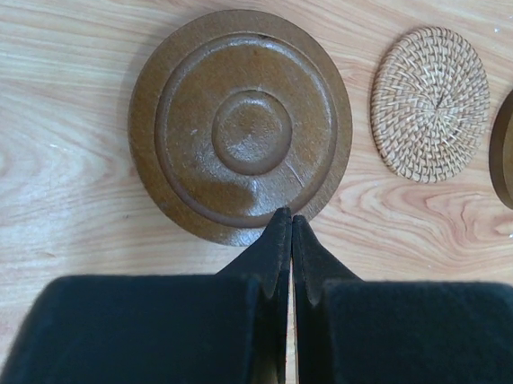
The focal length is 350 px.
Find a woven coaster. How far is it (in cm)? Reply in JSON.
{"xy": [429, 97], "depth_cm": 21.8}
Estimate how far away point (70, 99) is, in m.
0.14
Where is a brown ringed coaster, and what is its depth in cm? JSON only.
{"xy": [240, 121], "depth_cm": 16.4}
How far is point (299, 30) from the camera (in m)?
0.17
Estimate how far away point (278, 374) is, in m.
0.07
